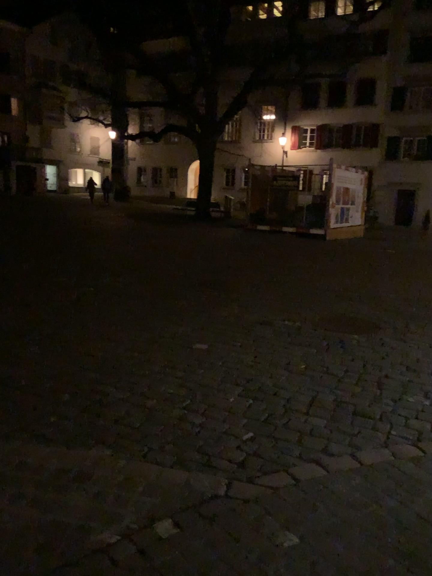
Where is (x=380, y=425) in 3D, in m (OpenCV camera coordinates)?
(1.05, 0.91, 3.03)

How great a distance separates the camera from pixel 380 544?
77.6 inches

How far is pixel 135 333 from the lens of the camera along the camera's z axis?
4703mm

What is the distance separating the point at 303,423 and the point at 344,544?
1.12 meters

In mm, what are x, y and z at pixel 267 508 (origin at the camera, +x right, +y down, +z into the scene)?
(242, 1045, 2199)

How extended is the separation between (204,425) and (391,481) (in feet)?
3.70

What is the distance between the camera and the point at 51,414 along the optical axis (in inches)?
119

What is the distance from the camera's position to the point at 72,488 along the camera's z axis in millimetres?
2285

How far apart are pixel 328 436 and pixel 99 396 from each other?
1558 mm

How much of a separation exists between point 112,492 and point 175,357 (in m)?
1.88

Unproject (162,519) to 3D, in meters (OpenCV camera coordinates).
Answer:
(-0.23, 1.05, 2.10)

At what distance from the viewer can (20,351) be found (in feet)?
13.3

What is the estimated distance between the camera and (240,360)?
13.6 feet

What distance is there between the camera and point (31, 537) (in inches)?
76.8

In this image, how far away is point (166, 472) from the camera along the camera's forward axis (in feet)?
8.12

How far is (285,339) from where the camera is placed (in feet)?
15.5

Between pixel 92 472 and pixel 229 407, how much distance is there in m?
1.11
